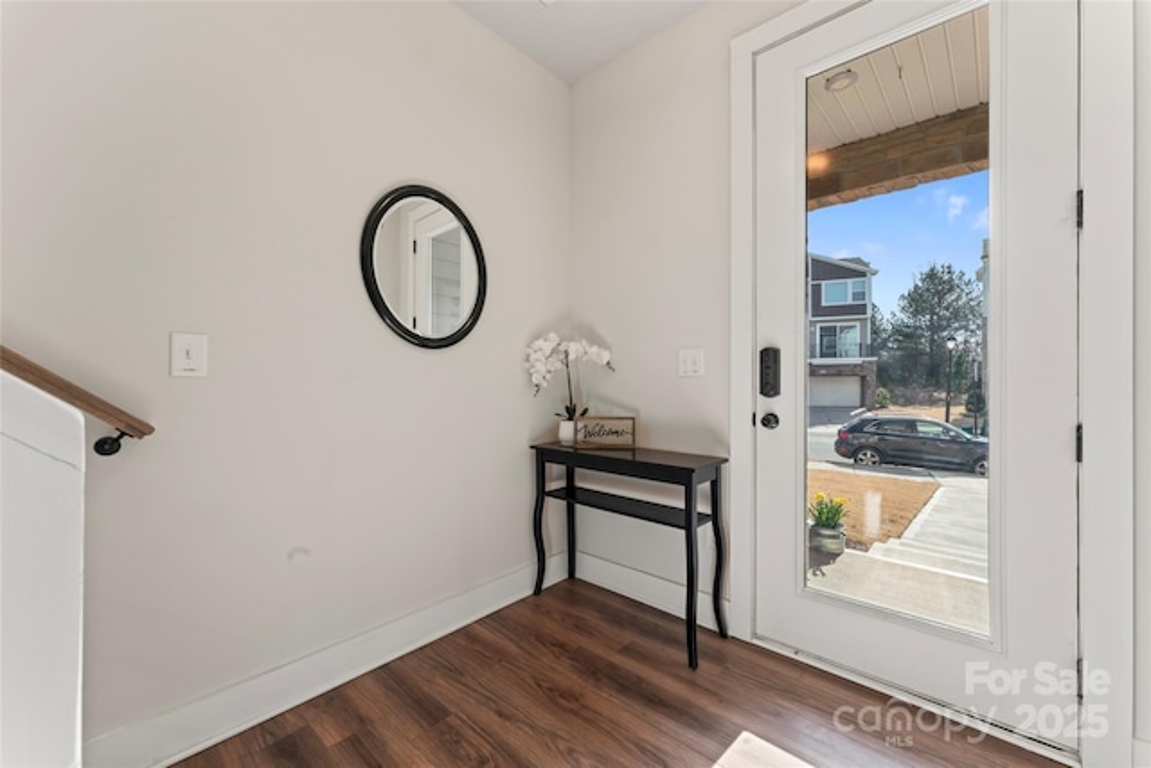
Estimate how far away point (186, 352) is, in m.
1.41
